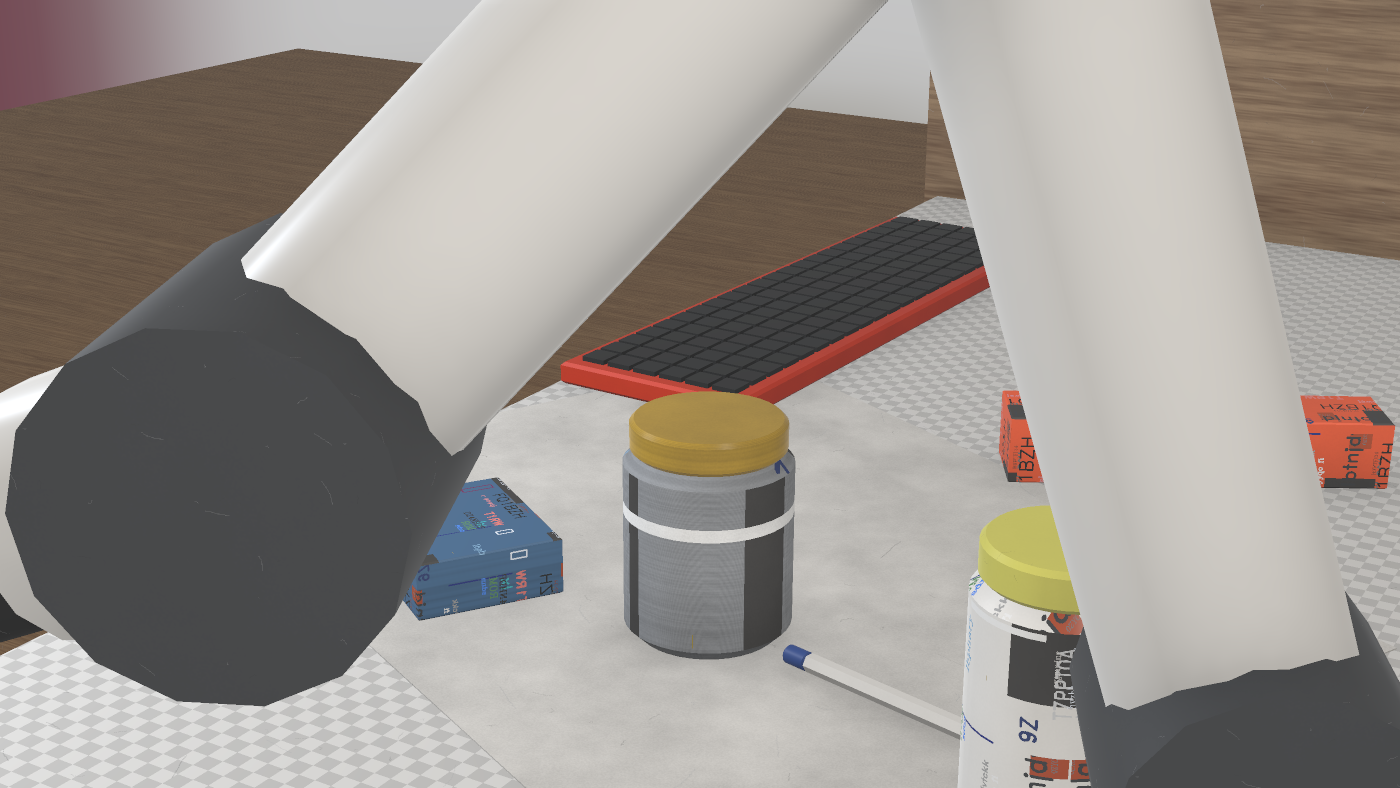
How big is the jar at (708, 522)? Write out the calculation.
Physical span ≈ 11.8 cm
Opposite edges: (708, 392), (708, 659)
Span in pixels = 659 - 392 = 267 px
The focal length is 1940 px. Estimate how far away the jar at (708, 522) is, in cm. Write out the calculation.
Distance = focal length × physical span / span in pixels = 1940 × 11.8 / 267 = 85.7 cm
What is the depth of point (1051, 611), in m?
0.634
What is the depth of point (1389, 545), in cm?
97.2
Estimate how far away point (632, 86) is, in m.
0.445
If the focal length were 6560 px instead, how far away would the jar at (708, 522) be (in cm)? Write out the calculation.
Distance = focal length × physical span / span in pixels = 6560 × 11.8 / 267 = 289.9 cm
